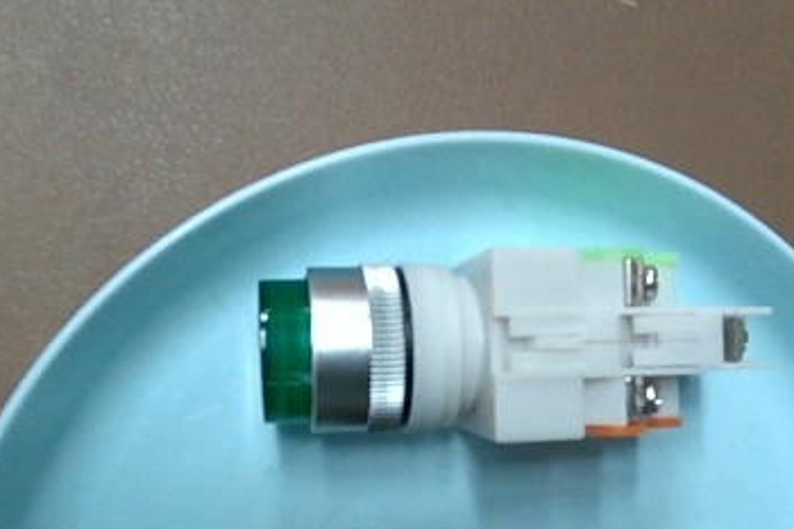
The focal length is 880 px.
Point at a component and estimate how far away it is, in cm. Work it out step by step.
Pixel: (525, 343)
Endpoints: (262, 345), (747, 345)
Apparent size = 747 − 262 = 485 px
Real size ≈ 7.9 cm
Distance from the camera = focal length × real size ÷ apparent size = 880 × 7.9 ÷ 485 = 14.3 cm
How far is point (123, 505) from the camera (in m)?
0.154
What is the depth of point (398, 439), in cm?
16.7
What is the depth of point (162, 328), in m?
0.151
